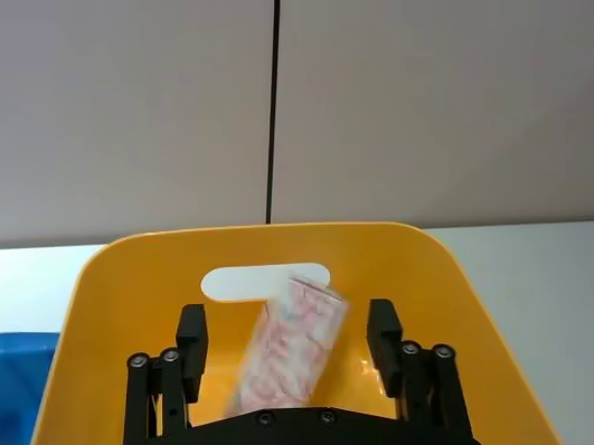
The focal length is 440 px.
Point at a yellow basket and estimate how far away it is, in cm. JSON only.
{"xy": [133, 287], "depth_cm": 24.7}
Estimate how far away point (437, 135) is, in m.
0.38
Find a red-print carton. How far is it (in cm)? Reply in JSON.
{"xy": [300, 321], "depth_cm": 22.4}
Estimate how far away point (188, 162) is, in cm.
36.6
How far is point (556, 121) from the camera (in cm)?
37.4
